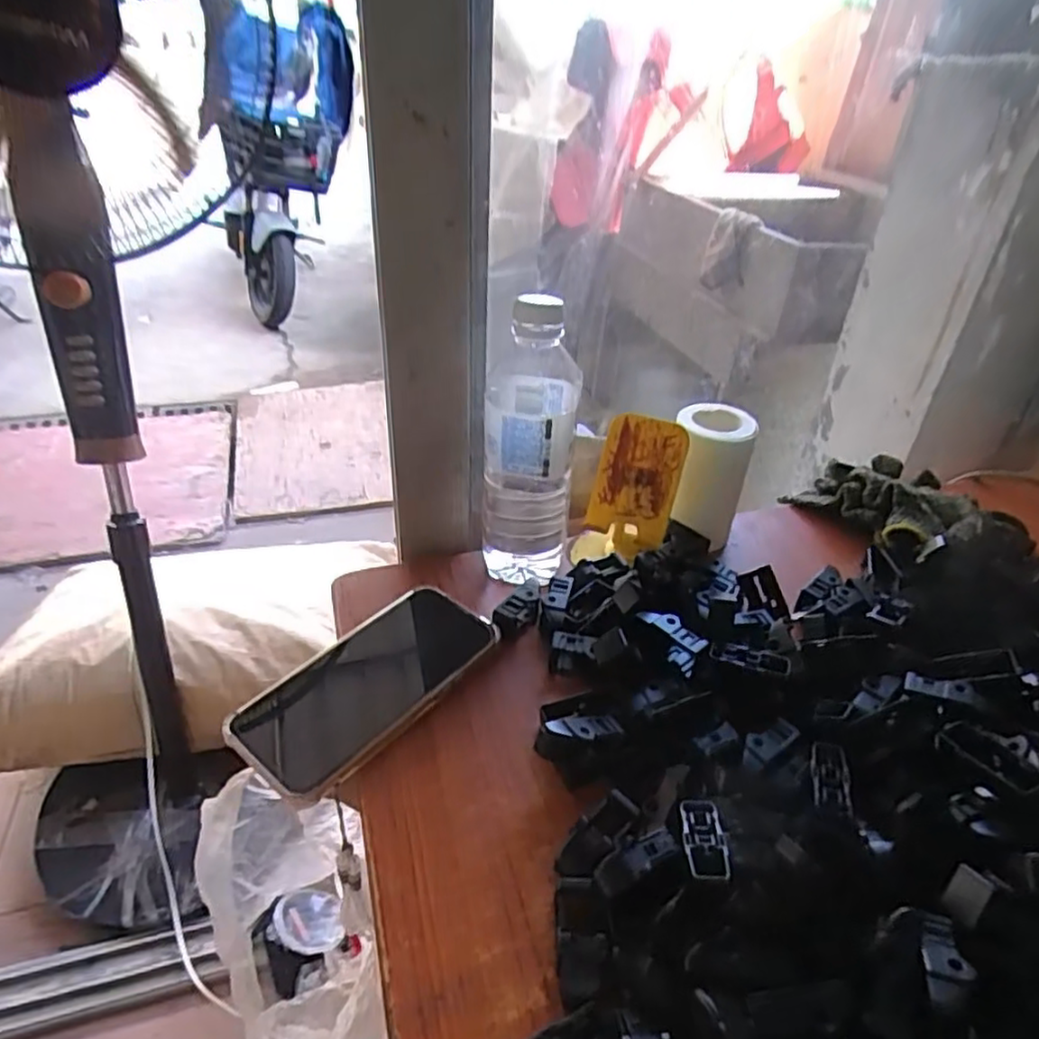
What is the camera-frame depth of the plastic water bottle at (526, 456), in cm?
49.0
